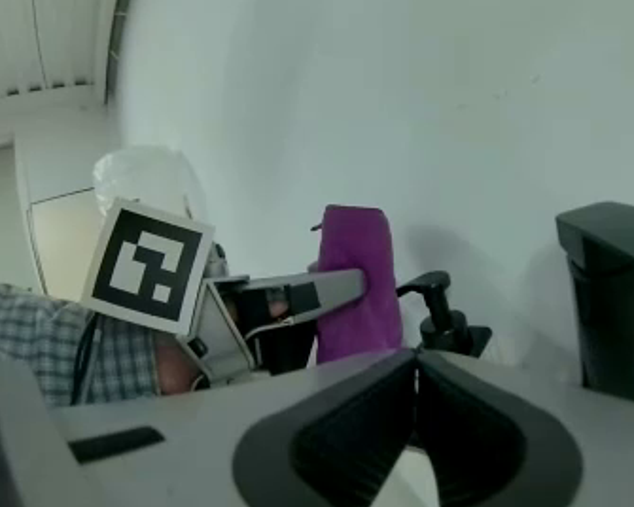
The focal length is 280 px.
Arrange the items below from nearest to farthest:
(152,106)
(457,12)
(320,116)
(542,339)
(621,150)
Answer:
(621,150) < (457,12) < (542,339) < (320,116) < (152,106)

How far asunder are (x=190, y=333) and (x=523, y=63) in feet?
0.930

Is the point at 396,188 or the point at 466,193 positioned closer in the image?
the point at 466,193

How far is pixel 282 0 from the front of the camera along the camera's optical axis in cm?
31.8

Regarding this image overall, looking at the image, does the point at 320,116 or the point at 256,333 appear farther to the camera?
the point at 320,116

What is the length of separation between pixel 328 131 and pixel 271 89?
141mm

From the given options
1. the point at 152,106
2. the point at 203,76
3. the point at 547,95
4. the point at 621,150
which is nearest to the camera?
the point at 621,150

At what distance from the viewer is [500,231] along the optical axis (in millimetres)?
204

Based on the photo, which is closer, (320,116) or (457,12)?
(457,12)

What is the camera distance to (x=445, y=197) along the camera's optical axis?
23.4 centimetres

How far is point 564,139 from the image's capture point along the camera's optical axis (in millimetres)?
138

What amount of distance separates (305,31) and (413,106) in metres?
0.193

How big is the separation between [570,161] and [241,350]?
258 millimetres

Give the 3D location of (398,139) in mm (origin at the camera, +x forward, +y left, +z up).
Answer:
(252, -74, 110)

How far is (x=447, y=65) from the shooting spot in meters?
0.187

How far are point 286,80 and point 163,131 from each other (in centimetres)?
82.0

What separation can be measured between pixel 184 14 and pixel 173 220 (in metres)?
0.802

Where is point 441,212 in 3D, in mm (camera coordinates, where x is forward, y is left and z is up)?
(243, -113, 36)

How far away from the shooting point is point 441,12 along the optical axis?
17.2 centimetres

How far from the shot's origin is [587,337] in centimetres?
10.9

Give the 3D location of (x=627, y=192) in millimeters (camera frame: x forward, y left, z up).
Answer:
(115, -204, 35)

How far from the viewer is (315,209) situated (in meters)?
0.391

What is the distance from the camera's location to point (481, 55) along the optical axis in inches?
6.39
